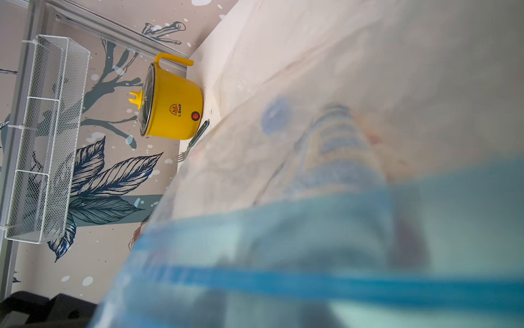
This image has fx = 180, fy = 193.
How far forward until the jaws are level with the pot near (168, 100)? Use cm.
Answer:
38.3
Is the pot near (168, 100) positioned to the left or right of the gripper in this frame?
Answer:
left
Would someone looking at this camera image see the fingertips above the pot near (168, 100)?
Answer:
no
